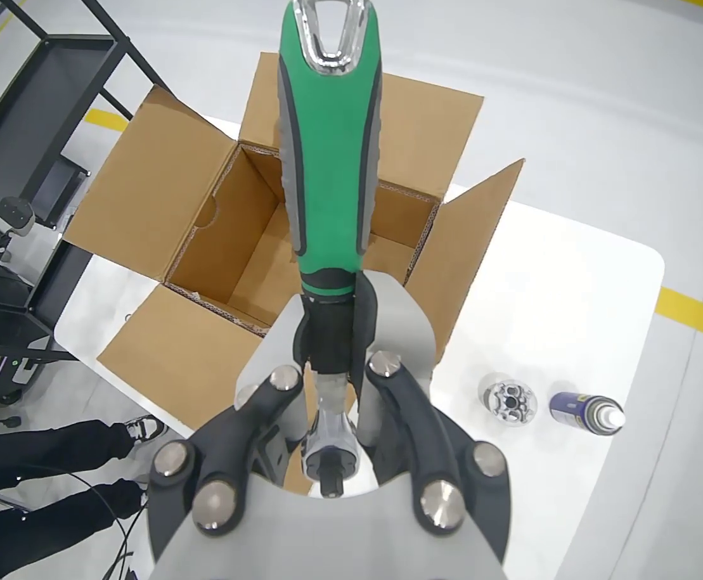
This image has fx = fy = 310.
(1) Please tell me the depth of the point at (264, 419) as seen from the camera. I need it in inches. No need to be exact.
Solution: It's roughly 3 inches from the lens.
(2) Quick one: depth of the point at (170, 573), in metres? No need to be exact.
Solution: Somewhere near 0.05 metres.
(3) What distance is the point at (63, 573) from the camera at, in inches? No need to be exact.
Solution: About 42 inches from the camera.
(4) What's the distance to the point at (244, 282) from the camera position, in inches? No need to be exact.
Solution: That's 22 inches.
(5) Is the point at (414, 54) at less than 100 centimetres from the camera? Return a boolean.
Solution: false
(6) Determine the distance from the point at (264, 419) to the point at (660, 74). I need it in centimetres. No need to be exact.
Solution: My estimate is 200 centimetres.
